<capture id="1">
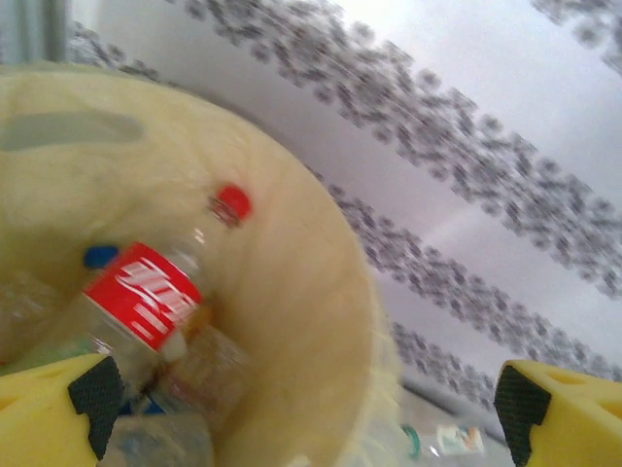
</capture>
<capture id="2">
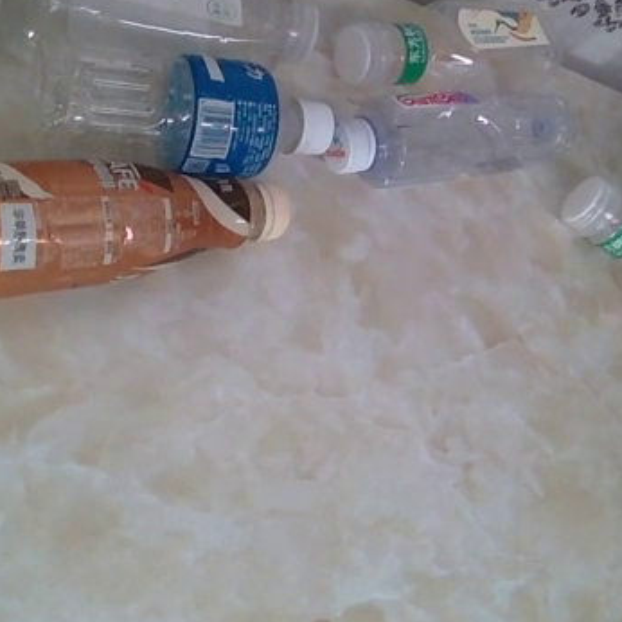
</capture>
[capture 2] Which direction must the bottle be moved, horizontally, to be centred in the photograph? left
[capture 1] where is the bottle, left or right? left
